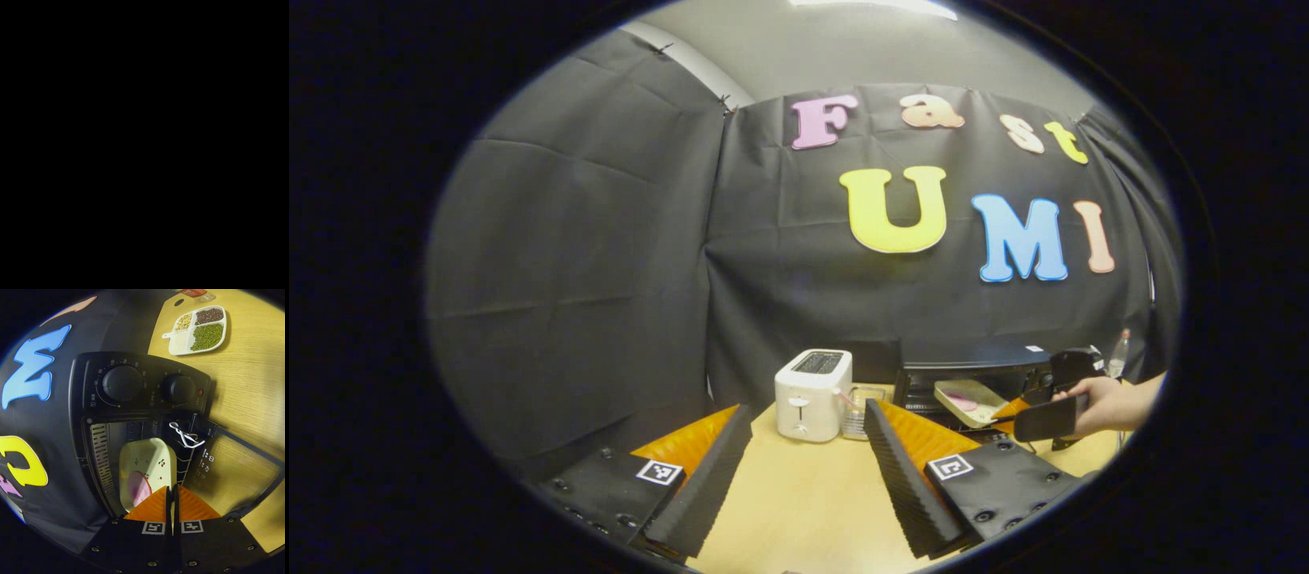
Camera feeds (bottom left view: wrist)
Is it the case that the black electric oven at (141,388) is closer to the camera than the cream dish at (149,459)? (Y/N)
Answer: Y
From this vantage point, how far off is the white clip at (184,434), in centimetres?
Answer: 14.9 cm
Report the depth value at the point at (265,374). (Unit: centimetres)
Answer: 8.1 cm
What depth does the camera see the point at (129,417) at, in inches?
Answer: 5.2 in
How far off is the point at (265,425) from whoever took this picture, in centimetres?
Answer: 9.6 cm
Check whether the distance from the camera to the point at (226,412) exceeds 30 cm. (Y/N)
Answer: N
